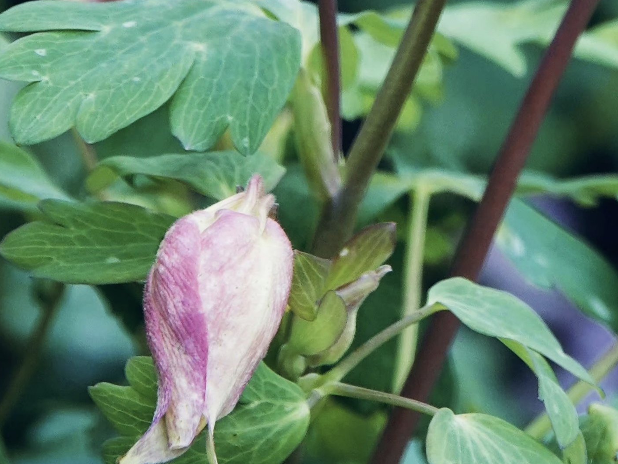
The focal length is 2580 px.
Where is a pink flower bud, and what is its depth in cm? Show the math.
Position in the image: (211, 319)
Edges: (167, 458), (256, 176)
Size in pixels = sqrt((256 - 167)^2 + (458 - 176)^2) = 296 px
Physical size ≈ 2.4 cm
Depth = focal length * physical size / size in pixels = 2580 * 2.4 / 296 = 20.9 cm
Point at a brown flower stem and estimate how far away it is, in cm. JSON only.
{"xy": [480, 239], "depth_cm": 25.0}
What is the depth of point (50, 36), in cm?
23.1
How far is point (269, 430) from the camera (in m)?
0.217
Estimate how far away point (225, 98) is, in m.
0.224
